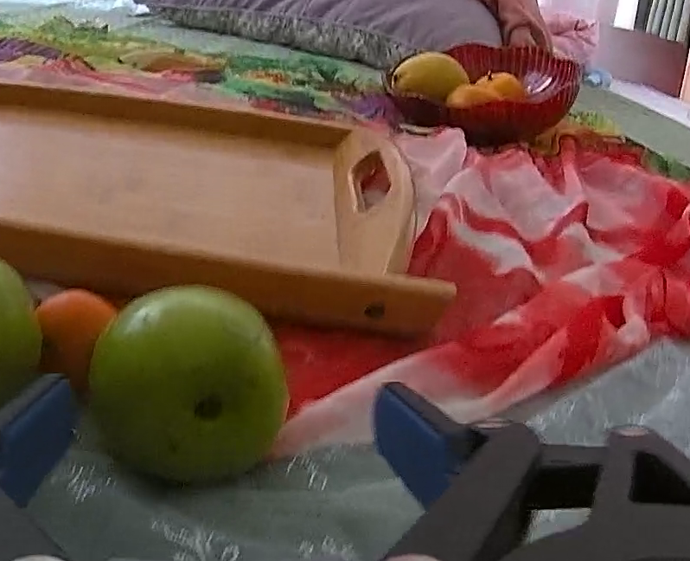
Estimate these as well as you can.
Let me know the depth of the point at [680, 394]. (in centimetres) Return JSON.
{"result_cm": 24.6}

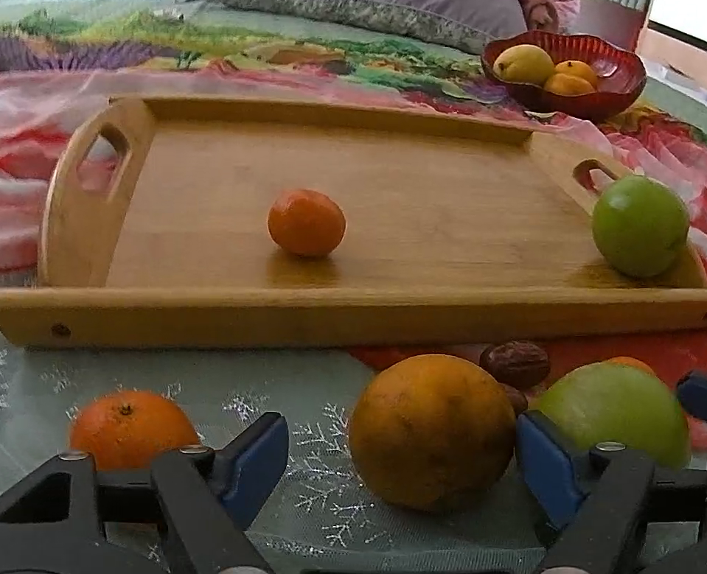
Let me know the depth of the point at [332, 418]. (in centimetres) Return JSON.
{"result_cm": 19.0}

